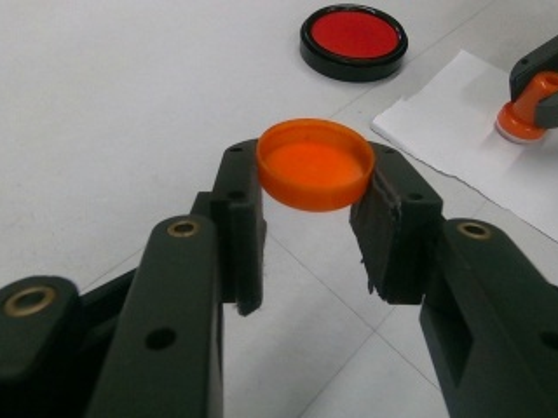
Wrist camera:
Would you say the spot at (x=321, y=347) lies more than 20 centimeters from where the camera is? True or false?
False
